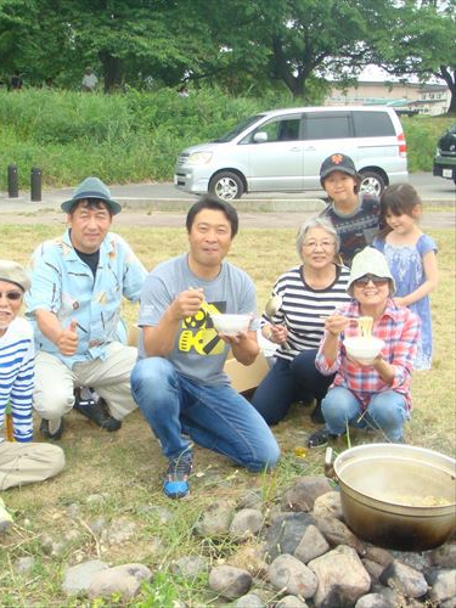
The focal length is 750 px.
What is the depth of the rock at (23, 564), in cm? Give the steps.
Opposite edges: (13, 564), (35, 564)
Physical size ≈ 8.2 cm
Size in pixels = 35 - 13 = 22 px
Distance = focal length × physical size / size in pixels = 750 × 8.2 / 22 = 279.5 cm
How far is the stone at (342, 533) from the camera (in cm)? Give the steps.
Opposite edges: (327, 516), (362, 554)
Physical size ≈ 19.3 cm
Size in pixels = √((362 - 327)² + (554 - 516)²) = 52 px
Distance = focal length × physical size / size in pixels = 750 × 19.3 / 52 = 278.4 cm
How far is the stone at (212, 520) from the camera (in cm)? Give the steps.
Opposite edges: (196, 522), (231, 522)
Physical size ≈ 14.2 cm
Size in pixels = 231 - 196 = 35 px
Distance = focal length × physical size / size in pixels = 750 × 14.2 / 35 = 304.3 cm
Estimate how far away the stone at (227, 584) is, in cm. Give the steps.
Opposite edges: (208, 582), (252, 582)
Physical size ≈ 15.8 cm
Size in pixels = 252 - 208 = 44 px
Distance = focal length × physical size / size in pixels = 750 × 15.8 / 44 = 269.3 cm
